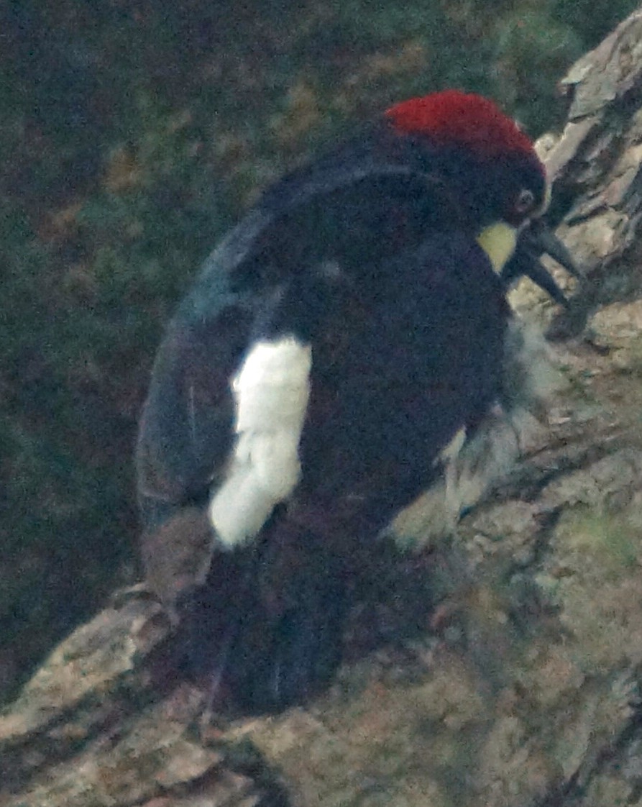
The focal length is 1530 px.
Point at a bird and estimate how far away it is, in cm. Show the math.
Position in the image: (329, 380)
Edges: (189, 666), (474, 94)
Size in pixels = √((474 − 189)² + (666 − 94)²) = 639 px
Physical size ≈ 16.5 cm
Depth = focal length × physical size ÷ size in pixels = 1530 × 16.5 ÷ 639 = 39.5 cm
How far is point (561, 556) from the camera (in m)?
0.410
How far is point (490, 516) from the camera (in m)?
0.421
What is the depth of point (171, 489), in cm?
38.9
